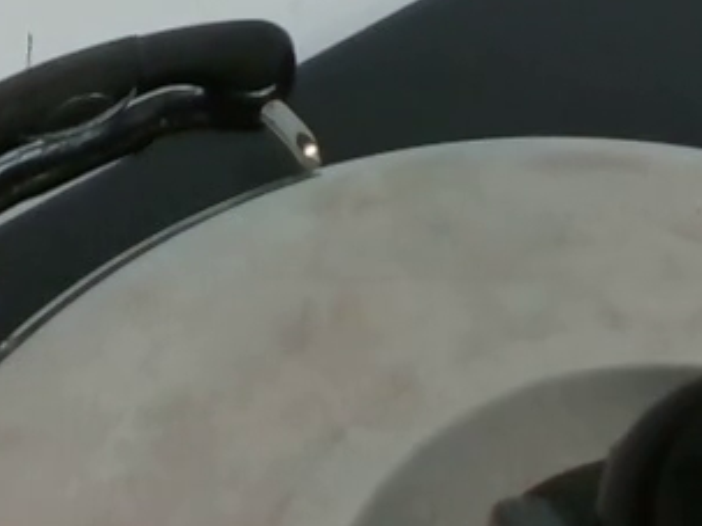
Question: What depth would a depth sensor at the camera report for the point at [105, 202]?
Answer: Around 44.5 centimetres.

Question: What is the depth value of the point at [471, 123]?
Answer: 45.3 centimetres from the camera.

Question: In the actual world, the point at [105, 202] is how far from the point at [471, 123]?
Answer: Somewhere around 12.0 centimetres.

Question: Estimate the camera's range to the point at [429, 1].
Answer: 50.0 centimetres or so.

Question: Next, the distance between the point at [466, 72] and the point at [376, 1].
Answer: 4.1 centimetres or so.

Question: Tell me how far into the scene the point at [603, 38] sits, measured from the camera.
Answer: Looks like 48.8 centimetres.

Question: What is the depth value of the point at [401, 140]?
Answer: 44.7 centimetres.

